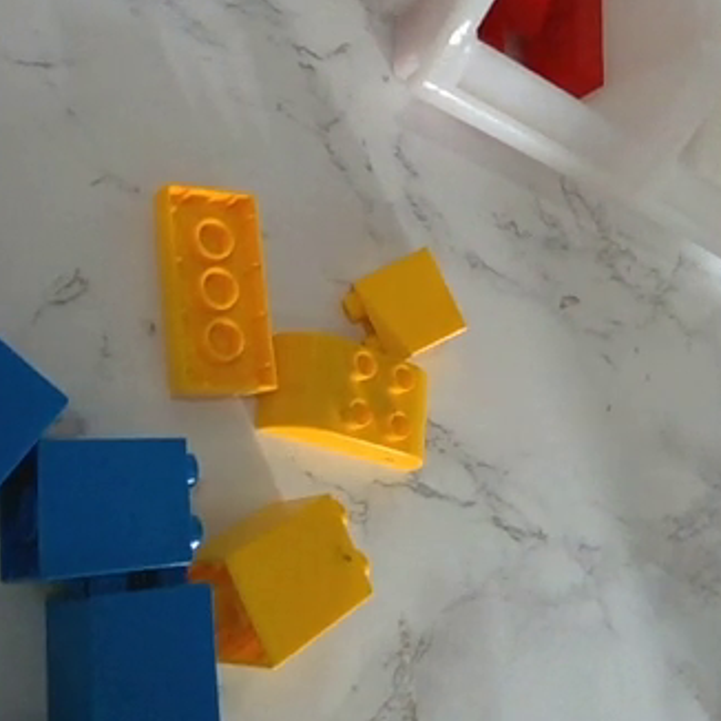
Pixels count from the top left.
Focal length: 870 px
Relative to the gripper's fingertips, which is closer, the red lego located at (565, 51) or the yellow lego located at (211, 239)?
the yellow lego
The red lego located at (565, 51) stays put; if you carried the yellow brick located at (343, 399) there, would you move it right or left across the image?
right
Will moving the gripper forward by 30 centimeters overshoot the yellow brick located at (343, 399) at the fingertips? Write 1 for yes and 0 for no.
1
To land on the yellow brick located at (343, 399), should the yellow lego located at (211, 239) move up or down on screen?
down
